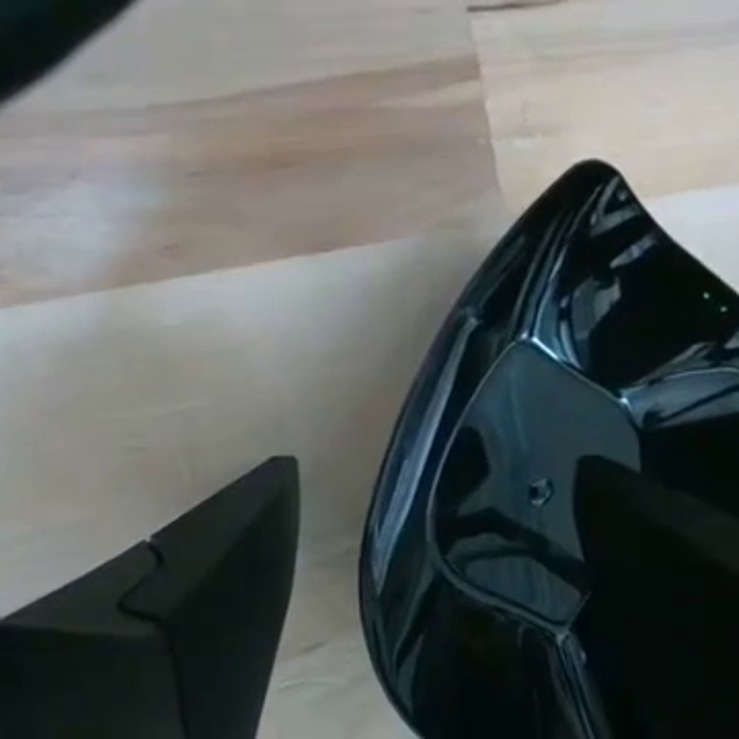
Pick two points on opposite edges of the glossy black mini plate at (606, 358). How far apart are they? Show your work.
True size ~ 8.3 cm
Edge pixels: (376, 665), (738, 296)
Apparent size = sqrt((738 - 376)**2 + (665 - 296)**2) = 517 px
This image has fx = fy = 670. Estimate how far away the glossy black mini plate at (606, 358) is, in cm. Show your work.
Depth = focal length * true size / apparent size = 670 * 8.3 / 517 = 10.8 cm
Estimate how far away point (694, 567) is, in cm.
7.3
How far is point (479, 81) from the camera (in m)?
0.121
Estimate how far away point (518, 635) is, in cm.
10.0
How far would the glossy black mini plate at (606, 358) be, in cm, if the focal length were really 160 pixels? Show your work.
Depth = focal length * true size / apparent size = 160 * 8.3 / 517 = 2.6 cm
